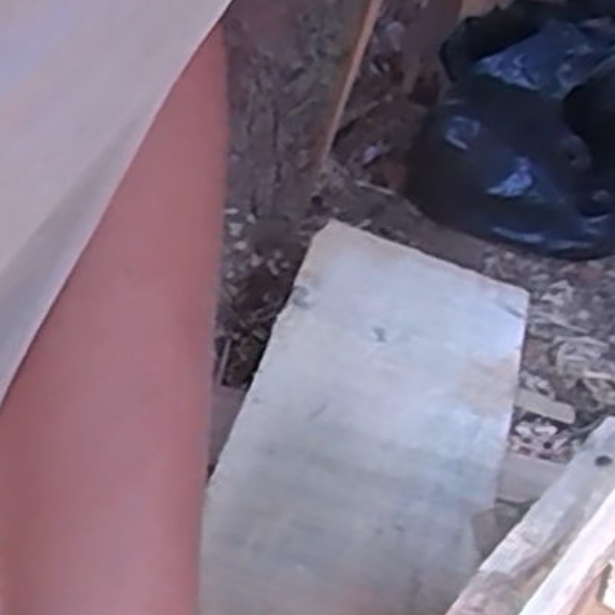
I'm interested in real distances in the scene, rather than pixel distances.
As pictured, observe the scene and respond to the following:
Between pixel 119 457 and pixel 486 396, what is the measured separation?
13.33 inches

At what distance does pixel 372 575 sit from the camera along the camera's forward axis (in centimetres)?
44.8

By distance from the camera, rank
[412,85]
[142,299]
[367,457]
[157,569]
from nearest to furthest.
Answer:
[157,569] < [142,299] < [367,457] < [412,85]

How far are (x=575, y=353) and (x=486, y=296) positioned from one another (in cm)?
6.1

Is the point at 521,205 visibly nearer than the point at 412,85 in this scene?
Yes

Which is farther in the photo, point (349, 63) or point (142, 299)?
point (349, 63)

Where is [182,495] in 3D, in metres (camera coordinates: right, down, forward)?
(-0.029, 0.043, 0.237)

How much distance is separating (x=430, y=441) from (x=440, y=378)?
0.151ft

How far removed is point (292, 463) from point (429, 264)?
0.181m

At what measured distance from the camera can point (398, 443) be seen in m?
0.507

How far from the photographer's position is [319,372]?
540mm

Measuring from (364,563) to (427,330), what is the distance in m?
0.162

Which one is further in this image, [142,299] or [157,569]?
[142,299]

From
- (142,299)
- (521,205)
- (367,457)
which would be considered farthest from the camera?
(521,205)

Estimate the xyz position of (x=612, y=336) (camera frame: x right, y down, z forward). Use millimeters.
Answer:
(183, 17, 621)

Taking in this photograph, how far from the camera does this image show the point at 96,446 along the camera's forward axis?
22.8 cm

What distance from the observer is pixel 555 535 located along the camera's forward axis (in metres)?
0.274

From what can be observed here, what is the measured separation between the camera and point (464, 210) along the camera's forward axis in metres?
0.718

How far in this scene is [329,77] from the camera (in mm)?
702

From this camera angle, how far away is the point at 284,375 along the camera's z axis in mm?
535

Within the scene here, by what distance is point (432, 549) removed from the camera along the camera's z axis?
1.514 ft

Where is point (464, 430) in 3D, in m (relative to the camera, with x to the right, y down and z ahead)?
(0.079, 0.062, 0.521)

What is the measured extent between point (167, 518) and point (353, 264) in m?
0.389
